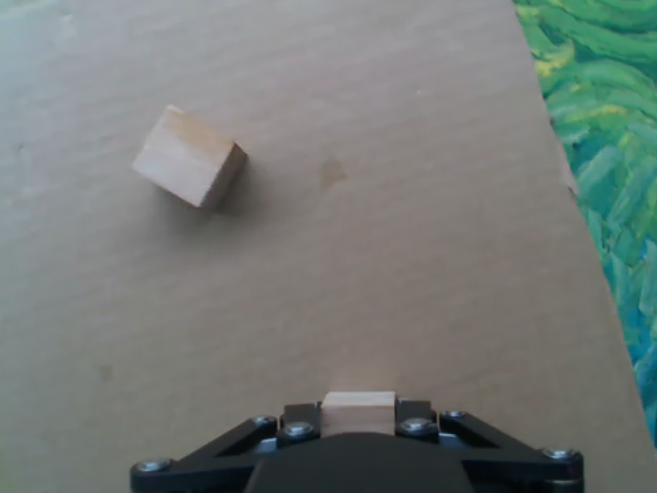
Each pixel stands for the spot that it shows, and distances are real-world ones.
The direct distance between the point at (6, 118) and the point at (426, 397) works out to 22.3 cm.
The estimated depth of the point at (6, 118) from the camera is 28.2 cm.
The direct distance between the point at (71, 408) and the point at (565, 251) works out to 23.1 cm.
